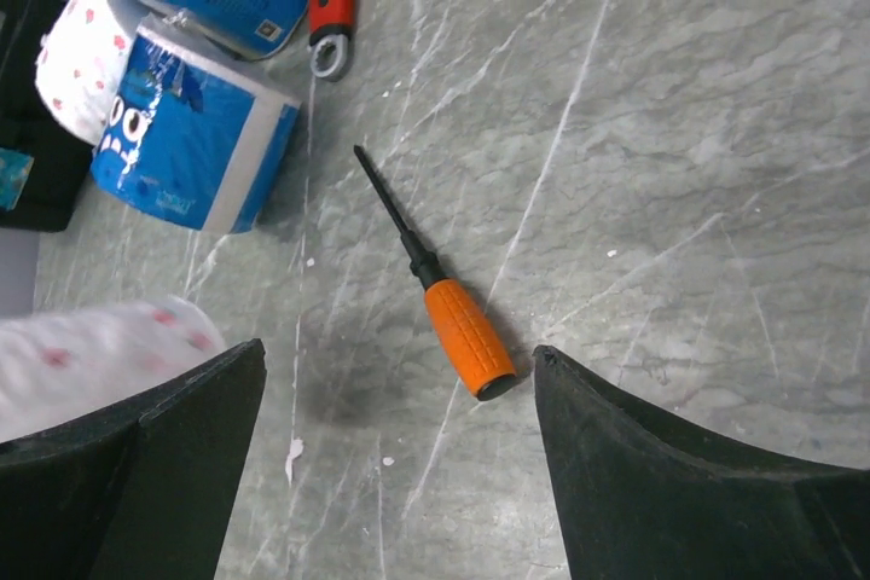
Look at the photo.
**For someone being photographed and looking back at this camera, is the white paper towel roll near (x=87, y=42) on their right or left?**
right

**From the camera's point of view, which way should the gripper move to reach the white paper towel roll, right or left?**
left

